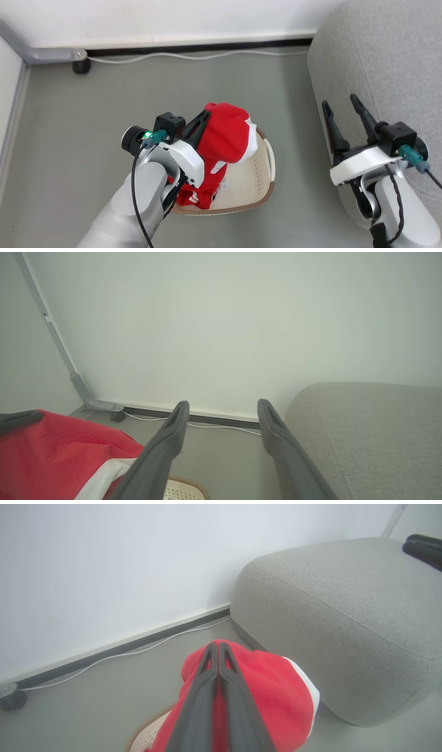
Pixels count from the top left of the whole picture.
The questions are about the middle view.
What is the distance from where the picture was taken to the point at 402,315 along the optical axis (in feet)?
1.48

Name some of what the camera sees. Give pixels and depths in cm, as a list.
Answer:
- clothing (52, 452): 15.7 cm
- seat (373, 438): 26.6 cm

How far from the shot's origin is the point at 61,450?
16.3 centimetres

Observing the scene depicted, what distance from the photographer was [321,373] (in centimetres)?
59.9

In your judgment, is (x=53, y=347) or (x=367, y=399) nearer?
(x=367, y=399)

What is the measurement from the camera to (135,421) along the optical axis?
2.826ft

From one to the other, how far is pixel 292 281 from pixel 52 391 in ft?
3.32

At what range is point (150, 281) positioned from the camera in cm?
55.0

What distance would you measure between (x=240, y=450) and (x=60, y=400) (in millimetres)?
828

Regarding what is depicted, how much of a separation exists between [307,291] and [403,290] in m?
0.25

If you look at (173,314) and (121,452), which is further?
(173,314)

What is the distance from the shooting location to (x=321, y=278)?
17.88 inches

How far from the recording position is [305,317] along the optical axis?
1.689ft

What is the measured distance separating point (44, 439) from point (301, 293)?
24.11 inches

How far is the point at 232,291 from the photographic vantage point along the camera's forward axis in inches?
20.42

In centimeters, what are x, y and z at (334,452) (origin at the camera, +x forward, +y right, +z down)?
(27.7, 18.8, 10.6)

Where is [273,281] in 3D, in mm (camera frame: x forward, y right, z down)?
(484, 152, -308)

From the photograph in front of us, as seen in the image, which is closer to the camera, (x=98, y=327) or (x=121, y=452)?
(x=121, y=452)
